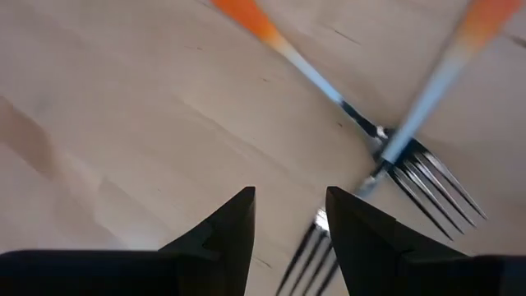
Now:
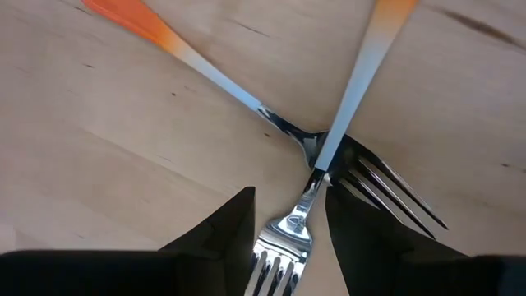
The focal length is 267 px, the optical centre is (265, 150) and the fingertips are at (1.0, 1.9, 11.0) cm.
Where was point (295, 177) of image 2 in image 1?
[358, 165]
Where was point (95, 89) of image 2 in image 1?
[200, 68]
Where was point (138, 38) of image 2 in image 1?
[244, 30]
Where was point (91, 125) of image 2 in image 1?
[189, 98]
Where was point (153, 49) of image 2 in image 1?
[255, 41]
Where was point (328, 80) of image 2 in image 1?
[403, 85]
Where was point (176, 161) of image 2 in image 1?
[254, 137]
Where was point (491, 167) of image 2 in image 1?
out of view
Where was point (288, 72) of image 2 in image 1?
[369, 75]
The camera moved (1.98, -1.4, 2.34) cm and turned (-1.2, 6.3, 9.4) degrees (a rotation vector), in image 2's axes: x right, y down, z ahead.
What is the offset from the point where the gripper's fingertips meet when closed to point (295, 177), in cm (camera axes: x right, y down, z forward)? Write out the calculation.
In image 1: (358, 165)
Lens distortion: small
Corrected for the turn = (358, 165) rotated by (1.2, -6.3, -9.4) degrees = (327, 146)
Shift in x = 327 - 295 = 32 px
Pixels from centre = 327 - 265 = 62 px
Depth = (focal length · move right - pixels from centre · move ahead) / shift = (267 · 1.98 - 62 · 2.34) / 32 = (528.66 - 145.08) / 32 = 383.58 / 32 = 12.0 cm
Right of the camera = (x - centre x) · depth / focal length = (295 - 265) · 12.0 / 267 = 1.3 cm
Down from the camera = (y - centre y) · depth / focal length = (177 - 150) · 12.0 / 267 = 1.2 cm
Offset = (right, down, depth) - fingertips = (1.3, 1.2, 12.0) - (1.0, 1.9, 11.0) = (0.3, -0.7, 1.0) cm
Between the fingers? maybe
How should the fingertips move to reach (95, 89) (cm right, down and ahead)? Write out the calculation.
In image 1: (200, 68)
Lens distortion: small
Corrected for the turn = (200, 68) rotated by (1.2, -6.3, -9.4) degrees = (154, 73)
Shift in x = 154 - 95 = 59 px
Pixels from centre = 154 - 265 = -111 px
Depth = (focal length · move right - pixels from centre · move ahead) / shift = (267 · 1.98 - (-111) · 2.34) / 59 = (528.66 - (-259.74)) / 59 = 788.4 / 59 = 13.4 cm
Right of the camera = (x - centre x) · depth / focal length = (95 - 265) · 13.4 / 267 = -8.5 cm
Down from the camera = (y - centre y) · depth / focal length = (89 - 150) · 13.4 / 267 = -3.1 cm
Offset = (right, down, depth) - fingertips = (-8.5, -3.1, 13.4) - (1.0, 1.9, 11.0) = (-9.5, -5.0, 2.4) cm
Between the fingers? no
